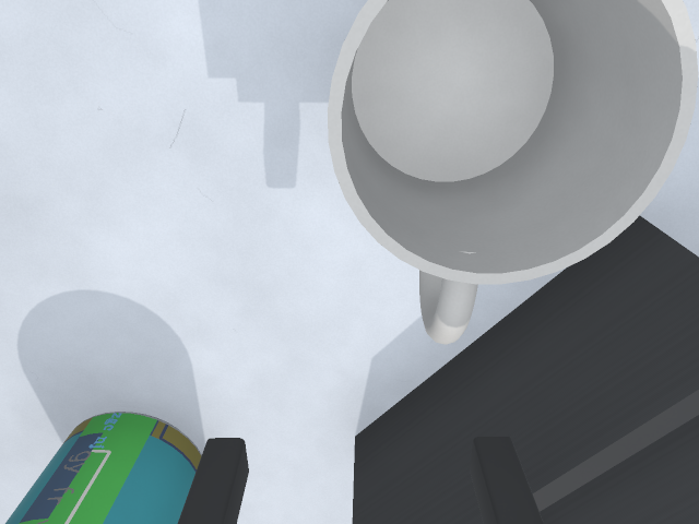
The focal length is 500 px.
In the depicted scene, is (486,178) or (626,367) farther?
(486,178)

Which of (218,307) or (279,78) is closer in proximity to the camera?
(279,78)

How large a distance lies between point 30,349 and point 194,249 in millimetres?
101

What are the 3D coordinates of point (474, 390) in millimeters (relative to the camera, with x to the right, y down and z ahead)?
(51, 52, 205)

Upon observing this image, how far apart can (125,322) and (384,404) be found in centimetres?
12.8

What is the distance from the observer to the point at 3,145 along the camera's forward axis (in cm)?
19.5

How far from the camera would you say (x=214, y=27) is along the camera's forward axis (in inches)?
6.88

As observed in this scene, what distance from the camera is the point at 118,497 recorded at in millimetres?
207

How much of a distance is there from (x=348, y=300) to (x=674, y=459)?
158 millimetres

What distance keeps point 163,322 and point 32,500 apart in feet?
0.285

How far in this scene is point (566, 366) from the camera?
17.4 cm

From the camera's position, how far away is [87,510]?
0.198 meters

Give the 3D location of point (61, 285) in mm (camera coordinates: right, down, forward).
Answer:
(-128, 10, 222)

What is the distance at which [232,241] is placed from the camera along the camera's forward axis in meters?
0.210

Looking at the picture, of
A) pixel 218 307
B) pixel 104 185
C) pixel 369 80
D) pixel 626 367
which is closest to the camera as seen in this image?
pixel 626 367

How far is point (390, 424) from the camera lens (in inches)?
9.31

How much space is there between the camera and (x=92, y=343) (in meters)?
0.235

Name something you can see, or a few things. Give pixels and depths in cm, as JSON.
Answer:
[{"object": "mug", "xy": [506, 133], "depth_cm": 18.3}, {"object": "bin", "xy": [559, 401], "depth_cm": 16.7}]
